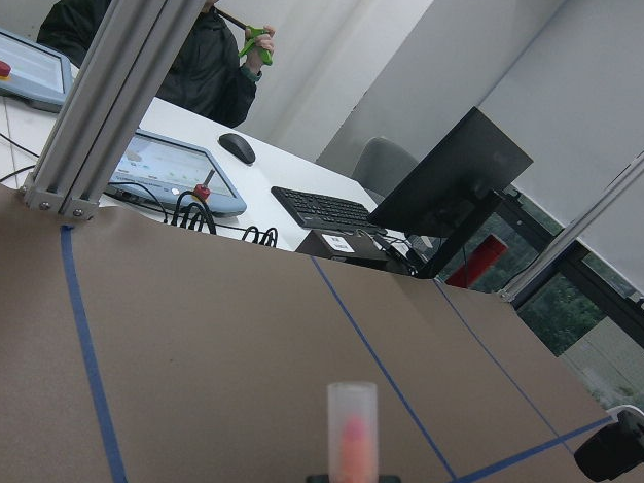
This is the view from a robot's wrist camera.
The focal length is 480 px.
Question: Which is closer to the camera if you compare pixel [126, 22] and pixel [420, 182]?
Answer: pixel [126, 22]

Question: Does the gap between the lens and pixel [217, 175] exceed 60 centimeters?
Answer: yep

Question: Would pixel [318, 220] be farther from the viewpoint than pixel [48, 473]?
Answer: yep

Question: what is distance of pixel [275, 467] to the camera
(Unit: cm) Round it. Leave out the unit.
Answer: 42

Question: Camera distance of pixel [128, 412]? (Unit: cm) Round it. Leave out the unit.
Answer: 38

